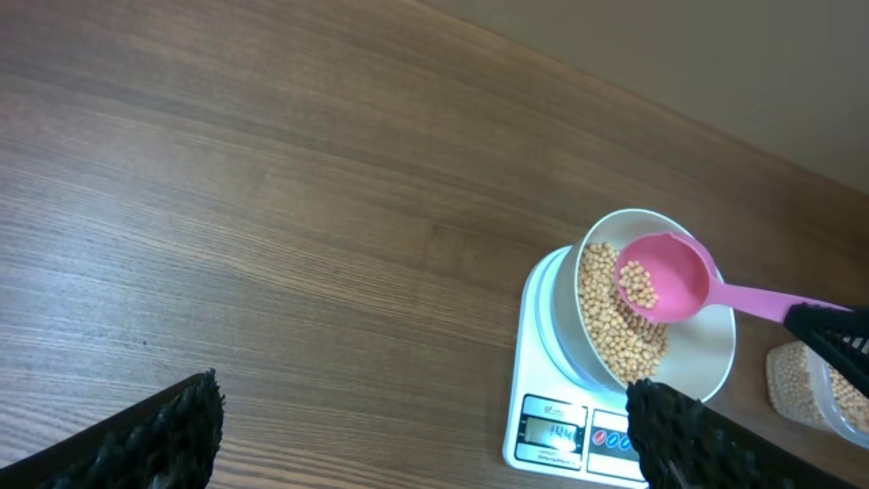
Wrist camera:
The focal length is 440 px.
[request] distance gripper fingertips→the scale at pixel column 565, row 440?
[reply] 13.5 in
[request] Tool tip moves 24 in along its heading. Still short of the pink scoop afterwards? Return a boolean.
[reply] False
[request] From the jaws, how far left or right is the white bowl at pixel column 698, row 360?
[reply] 9.2 in to the right
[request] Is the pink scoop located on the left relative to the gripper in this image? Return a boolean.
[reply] False
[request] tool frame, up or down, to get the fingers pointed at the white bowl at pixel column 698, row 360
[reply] Down
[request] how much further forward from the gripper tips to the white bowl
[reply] 9.3 in
